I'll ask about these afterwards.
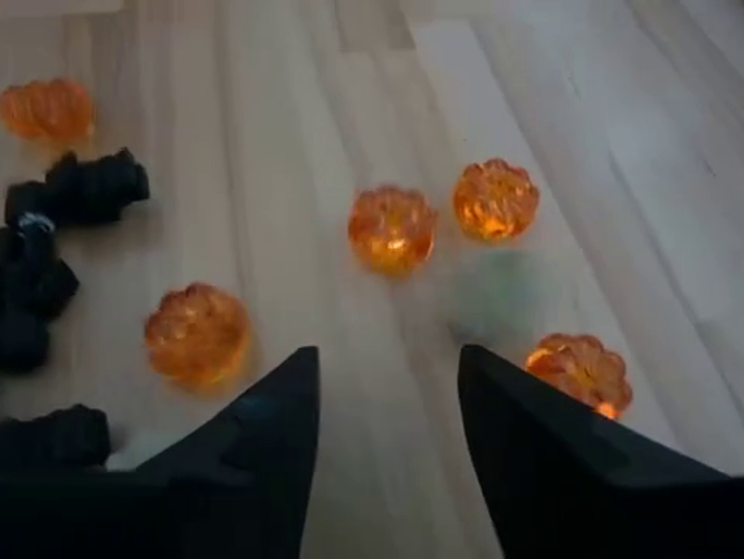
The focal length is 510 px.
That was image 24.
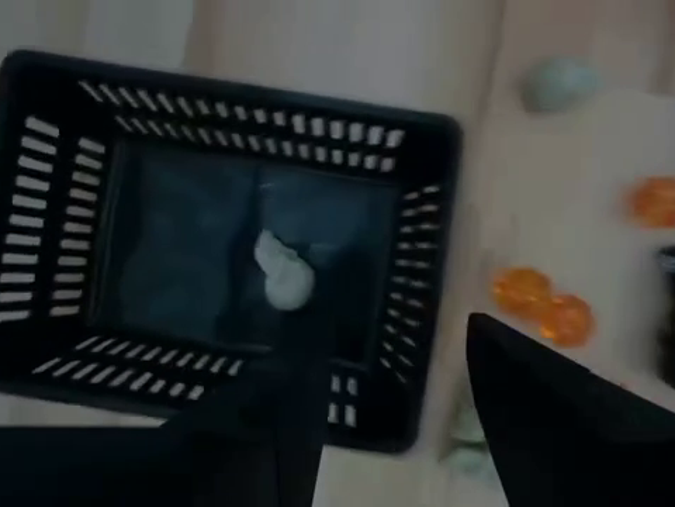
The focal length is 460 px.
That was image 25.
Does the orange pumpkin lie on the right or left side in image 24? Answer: left
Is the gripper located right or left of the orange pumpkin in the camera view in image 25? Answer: left
